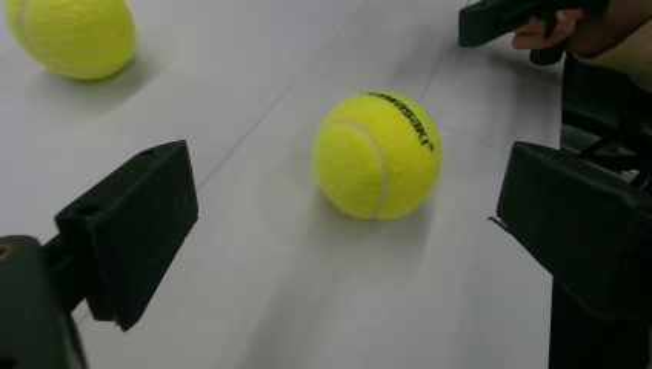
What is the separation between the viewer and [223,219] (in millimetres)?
181

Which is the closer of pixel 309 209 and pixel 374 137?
pixel 374 137

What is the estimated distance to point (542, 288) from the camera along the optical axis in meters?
0.180

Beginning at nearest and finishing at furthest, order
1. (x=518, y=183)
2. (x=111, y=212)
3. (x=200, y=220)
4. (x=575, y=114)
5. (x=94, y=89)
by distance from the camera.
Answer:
(x=111, y=212), (x=518, y=183), (x=200, y=220), (x=94, y=89), (x=575, y=114)

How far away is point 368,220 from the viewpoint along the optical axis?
193 millimetres

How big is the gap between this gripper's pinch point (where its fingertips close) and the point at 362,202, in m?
0.055

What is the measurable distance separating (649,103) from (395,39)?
0.731 feet

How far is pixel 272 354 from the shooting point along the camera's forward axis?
0.145m

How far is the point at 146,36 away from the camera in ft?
0.886

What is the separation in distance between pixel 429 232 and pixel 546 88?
0.684 feet

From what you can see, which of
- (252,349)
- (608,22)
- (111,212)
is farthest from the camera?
(608,22)

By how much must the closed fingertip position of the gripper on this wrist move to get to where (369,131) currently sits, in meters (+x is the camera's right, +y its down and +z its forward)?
(0.015, -0.019, 0.043)

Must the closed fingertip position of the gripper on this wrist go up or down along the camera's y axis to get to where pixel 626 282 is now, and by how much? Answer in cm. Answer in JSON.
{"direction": "down", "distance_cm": 2.3}

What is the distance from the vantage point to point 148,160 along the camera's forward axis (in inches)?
3.13

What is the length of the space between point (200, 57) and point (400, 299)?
22.9cm

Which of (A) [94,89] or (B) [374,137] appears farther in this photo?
(A) [94,89]

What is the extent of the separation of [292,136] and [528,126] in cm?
18.6

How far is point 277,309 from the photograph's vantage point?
157mm

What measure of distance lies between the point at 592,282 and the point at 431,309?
0.108 m

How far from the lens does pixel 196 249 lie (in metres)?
0.169

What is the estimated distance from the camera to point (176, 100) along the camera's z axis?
23.1 centimetres

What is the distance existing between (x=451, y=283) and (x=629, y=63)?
9.57 inches

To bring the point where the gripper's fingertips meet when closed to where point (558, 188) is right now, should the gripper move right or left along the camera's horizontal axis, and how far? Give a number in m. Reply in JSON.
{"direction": "right", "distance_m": 0.048}

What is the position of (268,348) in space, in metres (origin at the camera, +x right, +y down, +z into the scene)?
(-0.025, 0.072, 0.146)

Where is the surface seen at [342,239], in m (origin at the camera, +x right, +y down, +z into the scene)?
(0.009, 0.030, 0.184)

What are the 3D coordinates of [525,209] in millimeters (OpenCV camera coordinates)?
(51, 6, 85)

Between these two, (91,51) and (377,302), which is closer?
(377,302)
